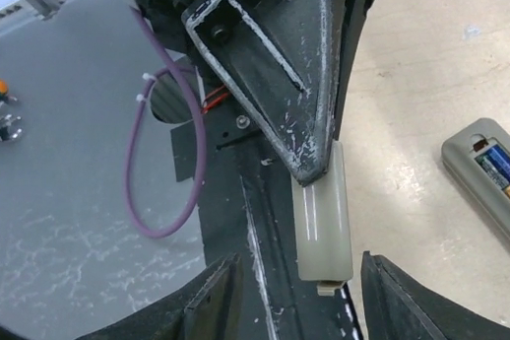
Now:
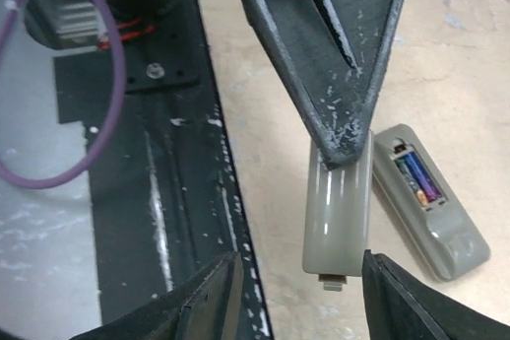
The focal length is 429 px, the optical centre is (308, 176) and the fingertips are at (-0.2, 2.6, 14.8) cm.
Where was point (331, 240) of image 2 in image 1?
[315, 248]
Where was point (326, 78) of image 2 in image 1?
[282, 106]
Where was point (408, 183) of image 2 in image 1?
[494, 181]
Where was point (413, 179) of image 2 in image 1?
[500, 175]
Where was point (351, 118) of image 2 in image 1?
[307, 137]
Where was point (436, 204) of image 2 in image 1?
out of view
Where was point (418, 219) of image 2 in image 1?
out of view
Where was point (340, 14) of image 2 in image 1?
[284, 46]
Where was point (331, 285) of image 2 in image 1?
[326, 290]
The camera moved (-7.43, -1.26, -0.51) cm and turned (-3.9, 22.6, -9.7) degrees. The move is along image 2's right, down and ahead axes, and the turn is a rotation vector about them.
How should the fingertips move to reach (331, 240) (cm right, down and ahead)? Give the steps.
In image 1: (315, 248)
Lens distortion: small
Corrected for the turn = (315, 248) rotated by (3.9, -22.6, 9.7) degrees = (128, 208)
Disparity in x = 128 − 331 = -203 px
Pixels from centre = 128 − 308 = -180 px
Depth = (focal length × move right − pixels from centre × move ahead) / disparity = (429 × (-7.43) − (-180) × (-0.51)) / (-203) = (-3187.47 − 91.8) / (-203) = -3279.27 / (-203) = 16.2 cm
Right of the camera = (x − centre x) × depth / focal length = (331 − 308) × 16.2 / 429 = 0.9 cm
Down from the camera = (y − centre y) × depth / focal length = (240 − 176) × 16.2 / 429 = 2.4 cm
From the fingertips = (right, down, depth) − fingertips = (0.9, 2.4, 16.2) − (-0.2, 2.6, 14.8) = (1.1, -0.2, 1.4) cm
If I closed now, would that point be between the fingertips? maybe
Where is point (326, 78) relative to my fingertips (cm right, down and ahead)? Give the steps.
In image 1: (282, 106)
Lens distortion: small
Corrected for the turn = (282, 106) rotated by (3.9, -22.6, 9.7) degrees = (114, 47)
Disparity in x = 114 − 326 = -212 px
Pixels from centre = 114 − 308 = -194 px
Depth = (focal length × move right − pixels from centre × move ahead) / disparity = (429 × (-7.43) − (-194) × (-0.51)) / (-212) = (-3187.47 − 98.94) / (-212) = -3286.41 / (-212) = 15.5 cm
Right of the camera = (x − centre x) × depth / focal length = (326 − 308) × 15.5 / 429 = 0.7 cm
Down from the camera = (y − centre y) × depth / focal length = (78 − 176) × 15.5 / 429 = -3.5 cm
From the fingertips = (right, down, depth) − fingertips = (0.7, -3.5, 15.5) − (-0.2, 2.6, 14.8) = (0.9, -6.1, 0.7) cm
If I closed now, would that point be between the fingertips? no
